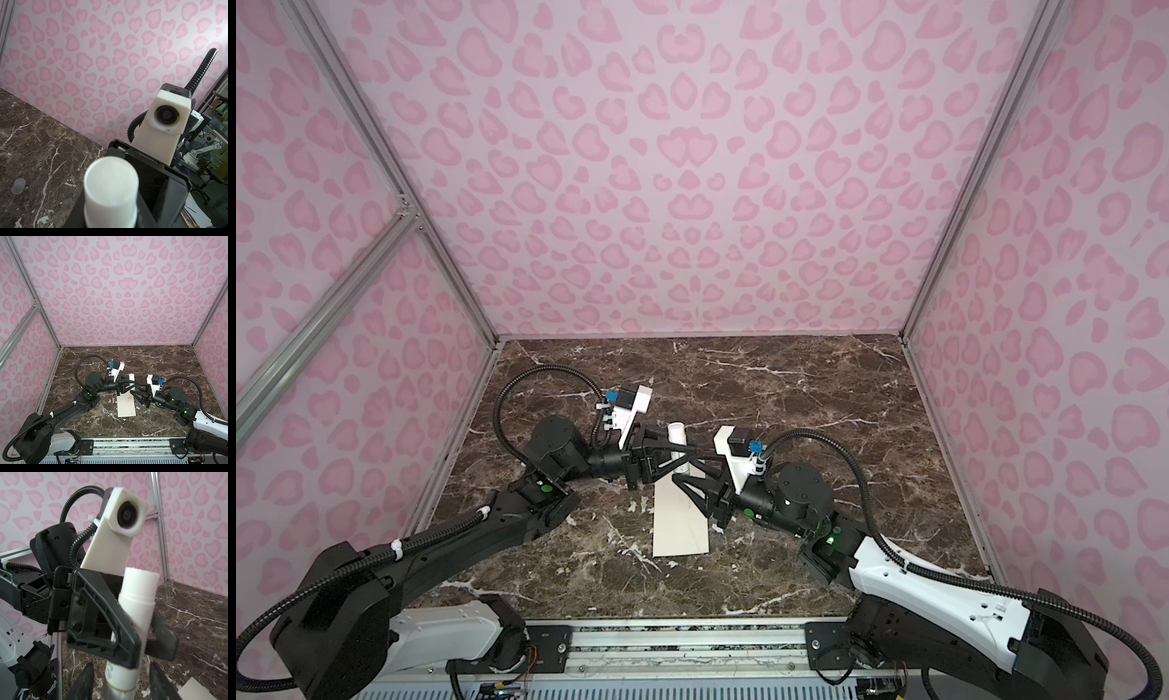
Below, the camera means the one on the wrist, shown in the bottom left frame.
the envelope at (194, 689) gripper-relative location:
Right 175 millimeters; down 250 millimeters; forward 103 millimeters.
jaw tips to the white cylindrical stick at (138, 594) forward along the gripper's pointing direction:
7 millimeters.
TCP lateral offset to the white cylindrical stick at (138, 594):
Right 12 millimeters.
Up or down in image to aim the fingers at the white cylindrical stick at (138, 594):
Up.
